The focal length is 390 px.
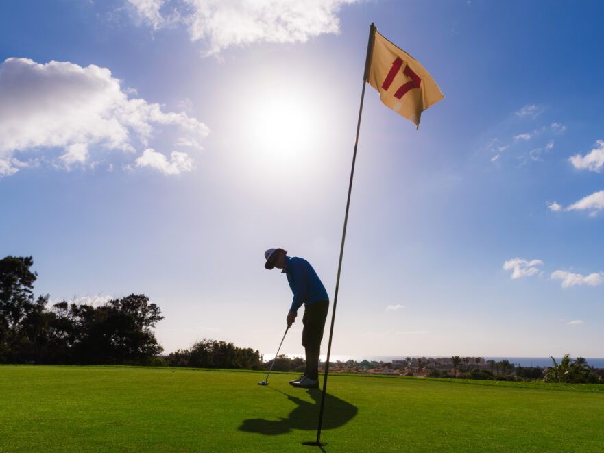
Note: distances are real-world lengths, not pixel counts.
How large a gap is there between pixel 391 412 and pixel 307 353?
2.82 metres

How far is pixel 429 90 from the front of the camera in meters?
7.11

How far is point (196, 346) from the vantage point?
138ft

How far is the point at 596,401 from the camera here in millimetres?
6903

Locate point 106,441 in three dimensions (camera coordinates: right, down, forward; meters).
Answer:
(-1.52, 1.67, 3.14)

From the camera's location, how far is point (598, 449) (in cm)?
323

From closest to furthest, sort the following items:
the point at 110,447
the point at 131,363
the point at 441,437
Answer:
the point at 110,447 → the point at 441,437 → the point at 131,363

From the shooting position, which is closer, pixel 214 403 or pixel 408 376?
pixel 214 403

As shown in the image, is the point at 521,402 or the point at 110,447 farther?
the point at 521,402

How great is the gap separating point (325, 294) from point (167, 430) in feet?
15.1

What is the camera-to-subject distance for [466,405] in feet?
18.7

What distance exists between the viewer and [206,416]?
4.19 metres

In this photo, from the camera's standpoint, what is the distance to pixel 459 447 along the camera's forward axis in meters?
3.23

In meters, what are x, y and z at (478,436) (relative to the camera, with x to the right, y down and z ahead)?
(1.66, 1.97, 3.64)

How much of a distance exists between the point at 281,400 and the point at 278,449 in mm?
2658

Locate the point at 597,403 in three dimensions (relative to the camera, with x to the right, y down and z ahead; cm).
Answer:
(513, 307, 663)

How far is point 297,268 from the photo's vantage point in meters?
7.69

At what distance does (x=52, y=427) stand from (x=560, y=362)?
4087 centimetres

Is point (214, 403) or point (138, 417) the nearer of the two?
point (138, 417)

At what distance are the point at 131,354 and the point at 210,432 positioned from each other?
51688 mm

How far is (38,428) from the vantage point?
11.4ft

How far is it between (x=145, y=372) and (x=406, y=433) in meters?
8.93

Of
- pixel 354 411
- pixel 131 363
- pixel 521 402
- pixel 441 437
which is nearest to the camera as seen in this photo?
pixel 441 437
